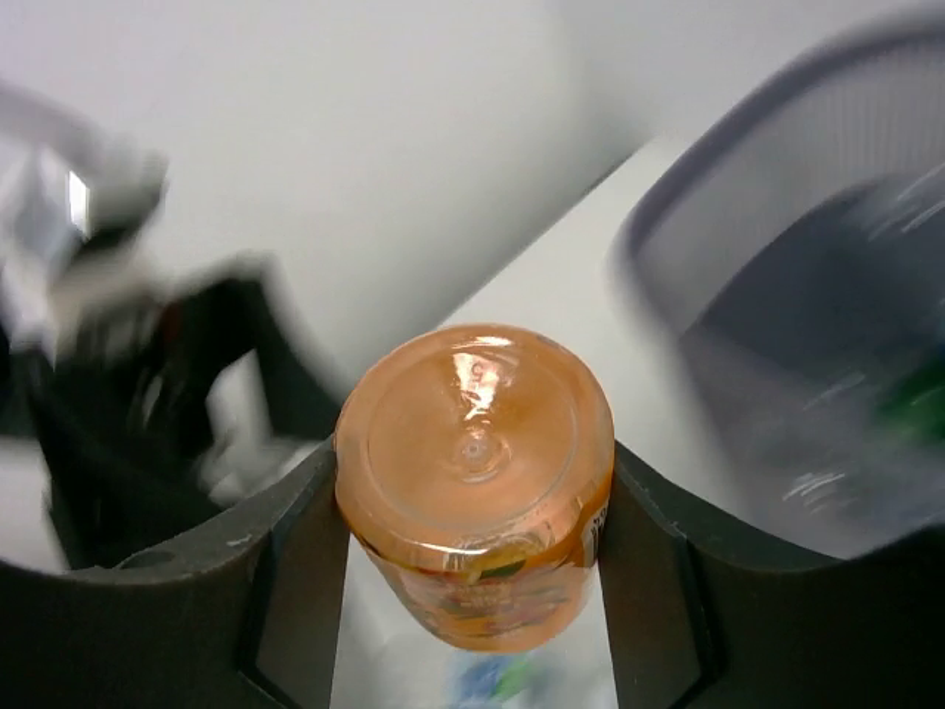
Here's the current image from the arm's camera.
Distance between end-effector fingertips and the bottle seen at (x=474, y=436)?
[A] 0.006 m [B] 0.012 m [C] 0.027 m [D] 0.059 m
[C] 0.027 m

